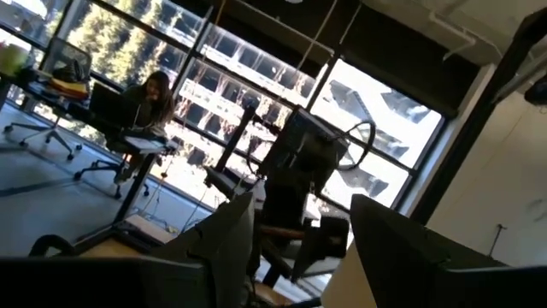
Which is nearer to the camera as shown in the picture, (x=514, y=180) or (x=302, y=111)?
(x=302, y=111)

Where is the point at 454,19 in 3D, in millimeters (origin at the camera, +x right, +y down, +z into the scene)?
(1831, -1413, 2812)

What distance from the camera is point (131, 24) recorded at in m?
3.41

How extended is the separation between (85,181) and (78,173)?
12.8cm

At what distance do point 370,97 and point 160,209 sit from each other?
273.4 centimetres

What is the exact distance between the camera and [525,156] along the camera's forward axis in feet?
9.28

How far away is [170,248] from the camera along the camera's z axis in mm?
63

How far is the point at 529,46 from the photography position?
2.168 feet

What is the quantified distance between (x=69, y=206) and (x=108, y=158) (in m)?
1.18

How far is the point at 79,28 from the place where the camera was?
3.44 m

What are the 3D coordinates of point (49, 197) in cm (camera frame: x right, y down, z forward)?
(-184.0, 32.8, 222.5)

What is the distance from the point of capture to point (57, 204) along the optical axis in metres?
2.19

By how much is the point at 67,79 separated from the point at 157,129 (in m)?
0.81

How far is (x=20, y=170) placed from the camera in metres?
2.37

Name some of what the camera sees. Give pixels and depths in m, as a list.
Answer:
- seated person [152,101]: 2.609 m
- office chair [61,68]: 2.283 m
- desk [141,144]: 1.990 m

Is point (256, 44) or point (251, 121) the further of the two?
point (256, 44)

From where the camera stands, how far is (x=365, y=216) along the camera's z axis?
90 millimetres

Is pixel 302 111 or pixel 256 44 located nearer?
pixel 302 111
